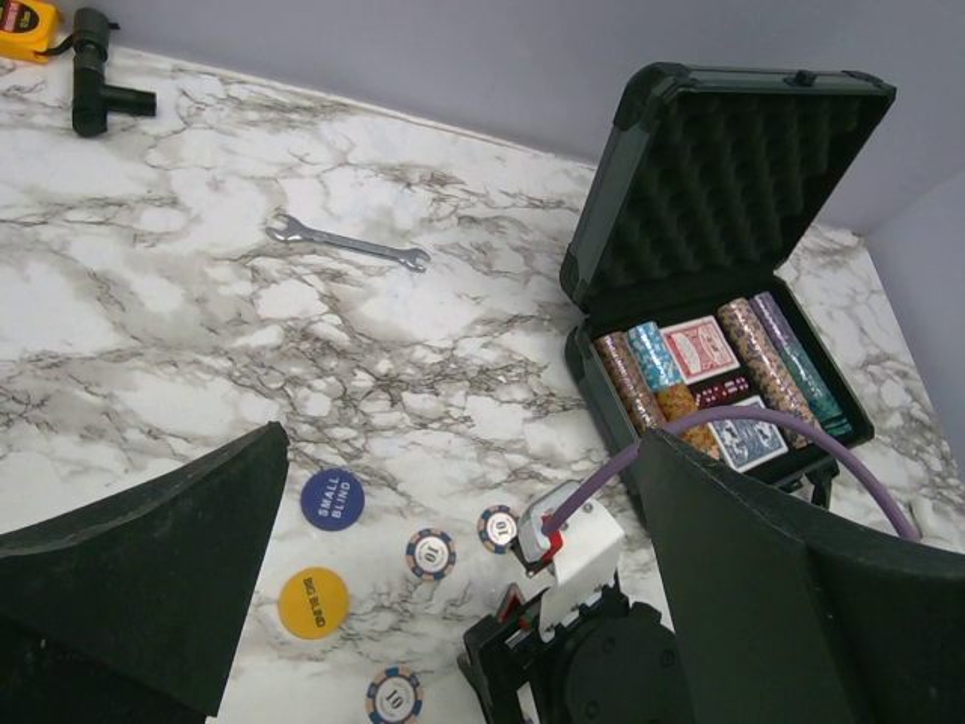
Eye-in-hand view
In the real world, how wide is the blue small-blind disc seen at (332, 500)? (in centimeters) 4.7
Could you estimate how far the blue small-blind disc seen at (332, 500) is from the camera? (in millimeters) 450
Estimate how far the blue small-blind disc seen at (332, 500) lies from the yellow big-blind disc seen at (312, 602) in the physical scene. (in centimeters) 7.4
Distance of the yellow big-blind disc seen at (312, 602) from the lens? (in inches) 16.4
